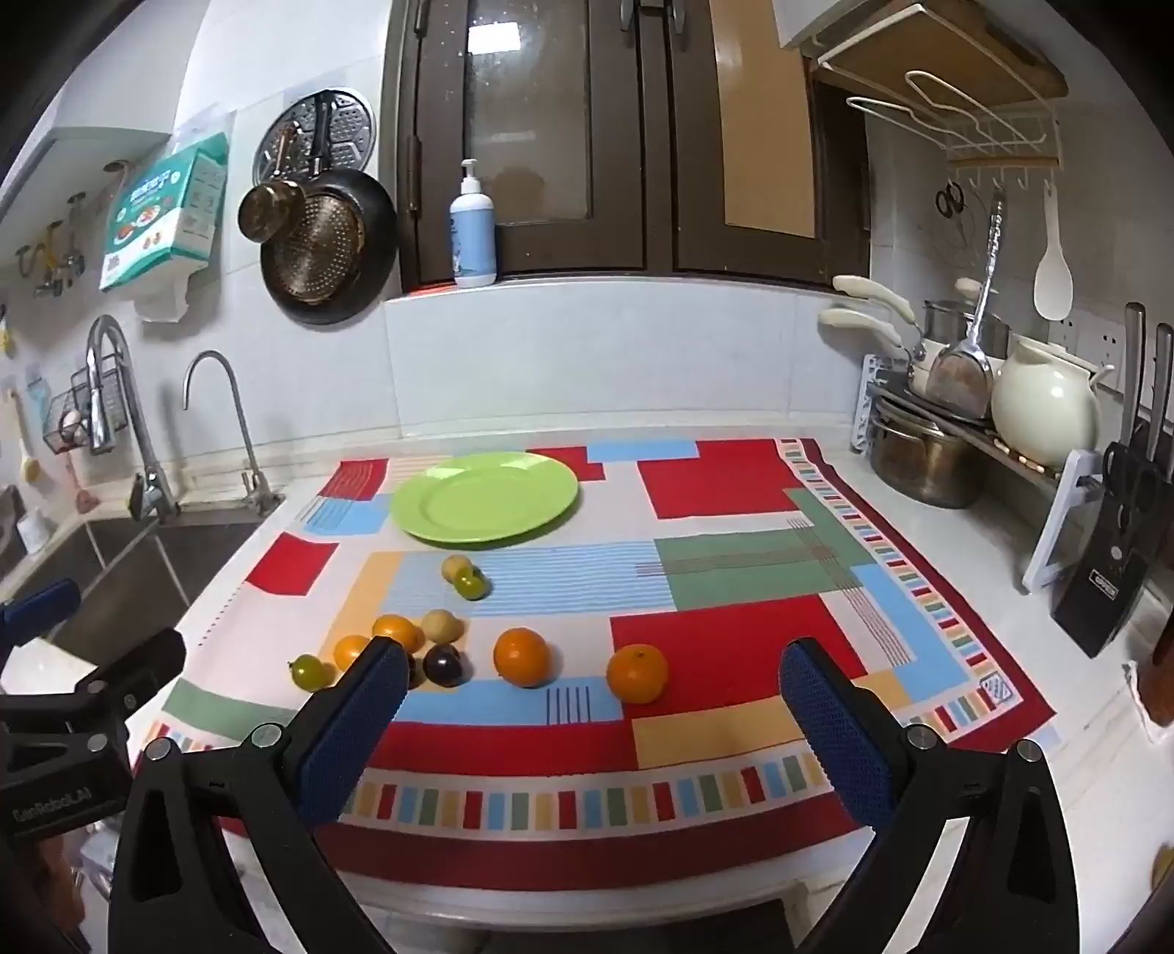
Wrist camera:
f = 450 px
To group a napkin with the faucet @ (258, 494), which side of the photo, right or left, should it be placed on?
A. left
B. right
Answer: A
Would choosing the biggest orange @ (637, 671) be an error if the request was for whichever of the biggest orange @ (637, 671) and the faucet is further right in the image?
A. yes
B. no
Answer: B
Using a depth slice that isolates whichever of the faucet and the biggest orange @ (637, 671) is nearer, would the slice contain the biggest orange @ (637, 671)?
A. yes
B. no
Answer: A
With fake shallow focus locked on the nearest part of the scene, which of the faucet or the biggest orange @ (637, 671) would look crisper?
A. the biggest orange
B. the faucet
Answer: A
